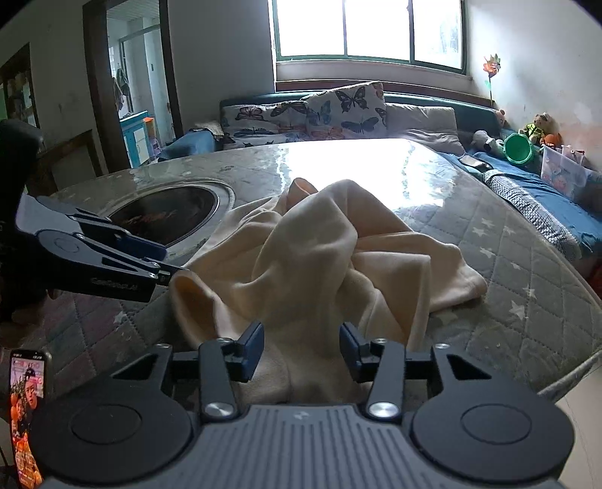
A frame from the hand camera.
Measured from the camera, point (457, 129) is 70.8 inches away.
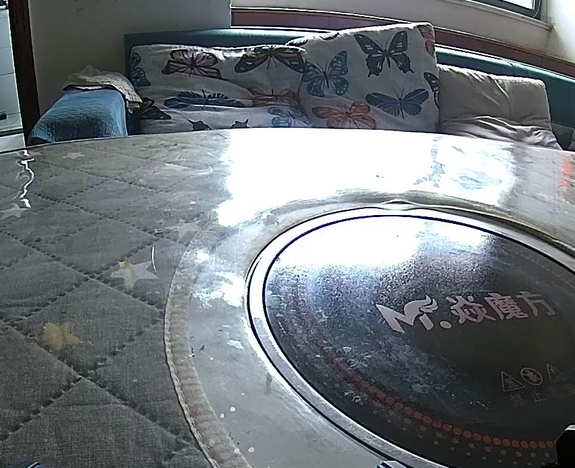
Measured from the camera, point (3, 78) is 139.5 inches away.
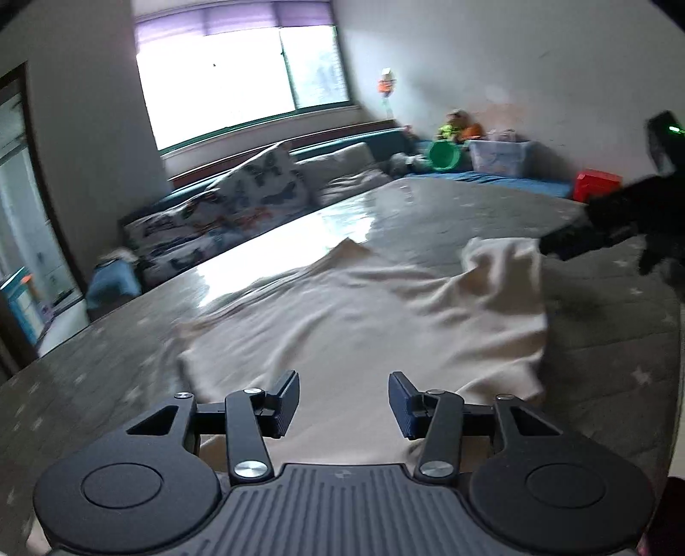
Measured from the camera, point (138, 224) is 58.4 inches away.
